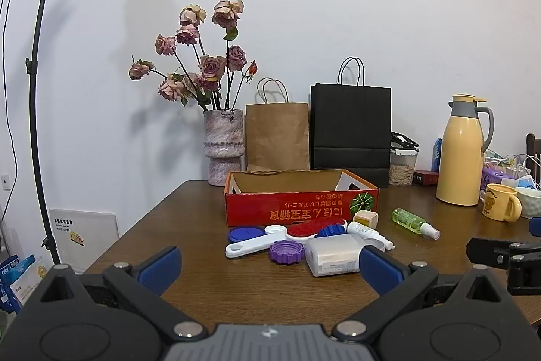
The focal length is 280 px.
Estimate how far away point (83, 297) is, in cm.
6.3
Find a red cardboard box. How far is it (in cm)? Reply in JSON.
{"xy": [299, 212], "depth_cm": 56.7}
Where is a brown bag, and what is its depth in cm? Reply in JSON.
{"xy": [277, 137], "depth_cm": 89.0}
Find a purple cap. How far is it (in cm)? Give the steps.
Location: (288, 252)
Edges: (269, 252), (304, 252)
Size in the image = 304 - 269 = 35 px
Real size ≈ 5.4 cm
Depth = focal length · real size / size in the image = 280 · 5.4 / 35 = 43.2 cm
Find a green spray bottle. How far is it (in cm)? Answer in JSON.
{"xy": [414, 222], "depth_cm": 50.4}
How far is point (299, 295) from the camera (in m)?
0.338
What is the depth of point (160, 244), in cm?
47.1
